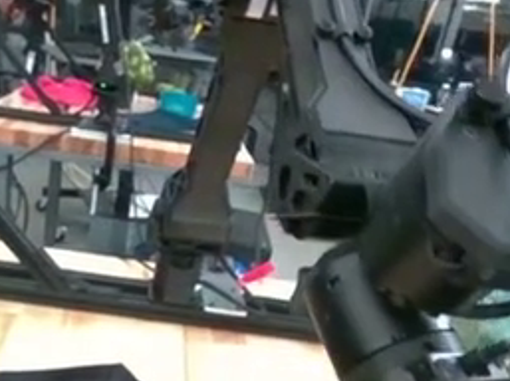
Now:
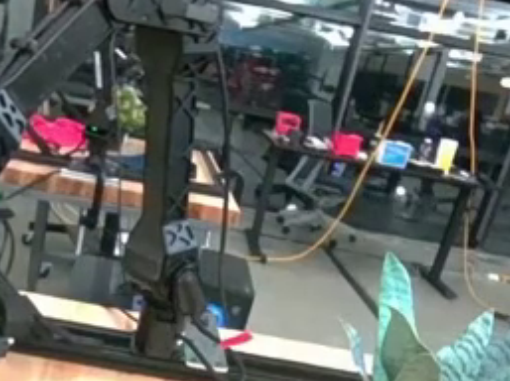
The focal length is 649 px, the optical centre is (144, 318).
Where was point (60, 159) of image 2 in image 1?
[70, 119]
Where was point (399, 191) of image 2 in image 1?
hidden
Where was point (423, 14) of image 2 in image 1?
out of view
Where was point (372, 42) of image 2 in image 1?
out of view
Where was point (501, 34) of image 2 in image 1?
out of view
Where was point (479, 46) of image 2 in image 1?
out of view
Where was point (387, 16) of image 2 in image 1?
out of view
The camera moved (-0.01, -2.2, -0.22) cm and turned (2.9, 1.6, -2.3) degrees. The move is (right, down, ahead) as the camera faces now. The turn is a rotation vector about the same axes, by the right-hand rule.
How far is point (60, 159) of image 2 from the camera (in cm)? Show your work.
Match in image 1: (70, 119)
Lens distortion: small
With the camera's turn undone = (70, 119) rotated by (-2.9, -1.6, 2.3) degrees = (60, 151)
Shift in y = 151 - 159 = -8 px, too small to triangulate
Depth ≈ 179.6 cm
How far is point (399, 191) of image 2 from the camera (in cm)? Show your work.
Match in image 1: hidden, so can't triangulate
Depth ≈ 467.7 cm
